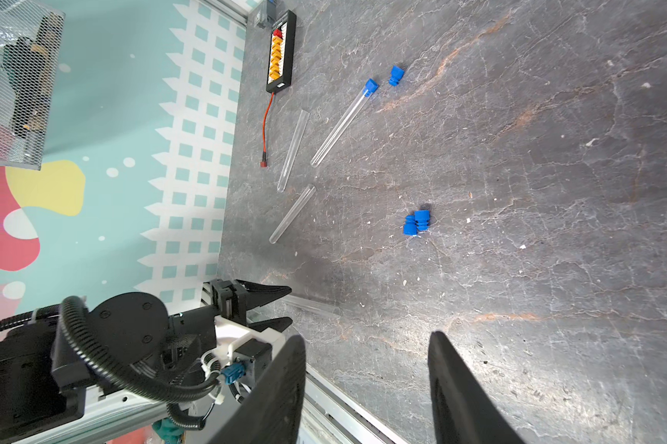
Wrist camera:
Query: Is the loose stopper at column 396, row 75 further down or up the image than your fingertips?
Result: up
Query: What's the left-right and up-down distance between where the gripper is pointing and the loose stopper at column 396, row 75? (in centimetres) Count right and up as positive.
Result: (4.0, 8.3)
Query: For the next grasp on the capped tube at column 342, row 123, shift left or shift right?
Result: left
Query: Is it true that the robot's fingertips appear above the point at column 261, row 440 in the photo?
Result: yes
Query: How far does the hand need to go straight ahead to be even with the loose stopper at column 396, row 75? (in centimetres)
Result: 31.2
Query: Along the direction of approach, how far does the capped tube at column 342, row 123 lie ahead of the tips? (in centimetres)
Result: 36.2
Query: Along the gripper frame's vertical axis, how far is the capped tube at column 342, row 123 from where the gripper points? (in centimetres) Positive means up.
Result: 1.8
